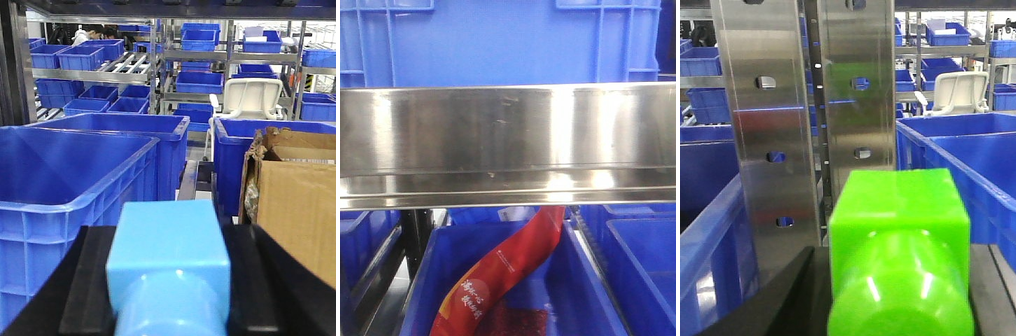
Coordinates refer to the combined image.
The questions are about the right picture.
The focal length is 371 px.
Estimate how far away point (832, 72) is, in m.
0.23
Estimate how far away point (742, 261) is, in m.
0.33
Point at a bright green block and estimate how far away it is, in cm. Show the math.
Pixel: (899, 234)
Edge pixels: (831, 264), (969, 264)
Span in the image = 969 - 831 = 138 px
Physical span: about 3.2 cm
Distance from the camera = focal length * physical span / span in the image = 371 * 3.2 / 138 = 8.6 cm
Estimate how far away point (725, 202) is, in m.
0.28
